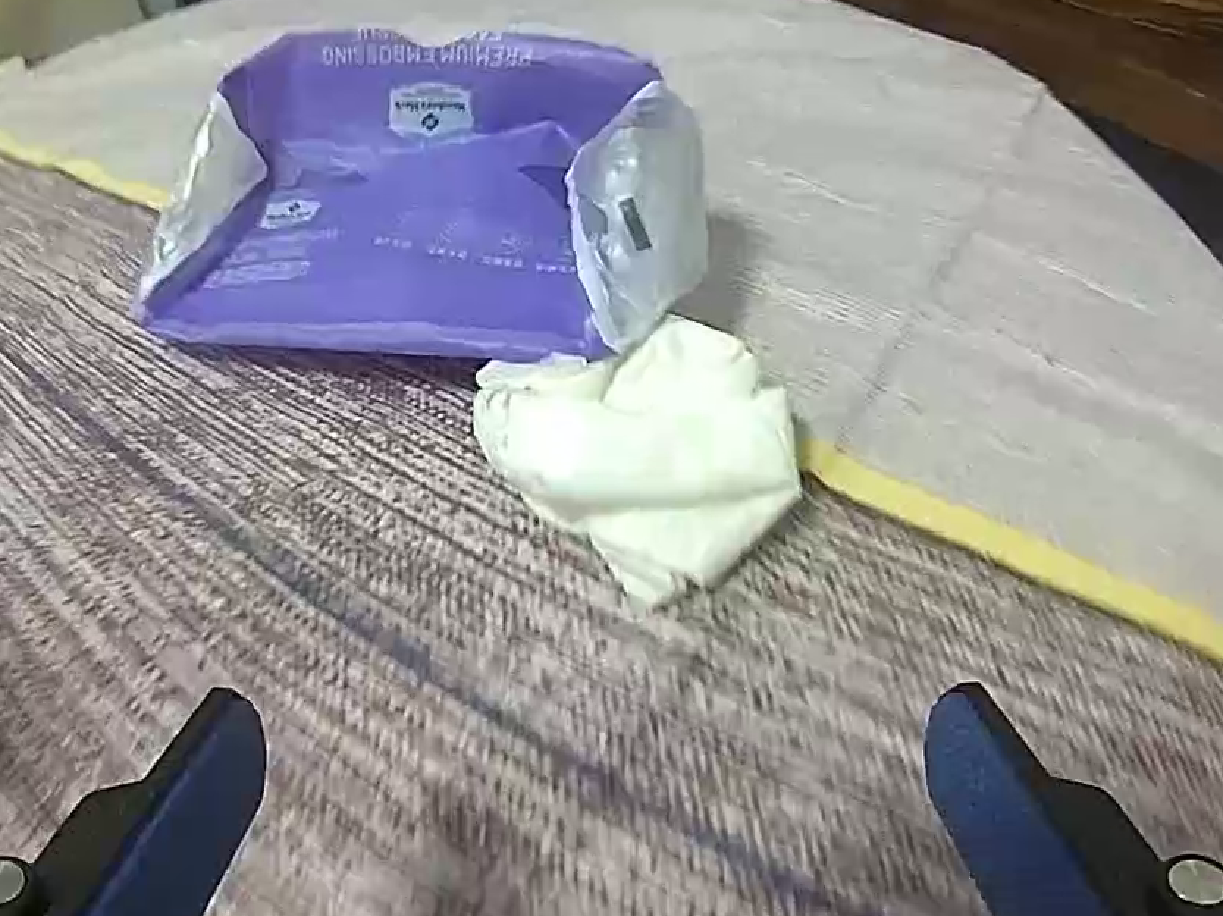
To reach the purple wrapper, the crumpled white tissue would have to move horizontally in the image, toward the left.
the on-screen vertical direction for getting the crumpled white tissue to the purple wrapper is up
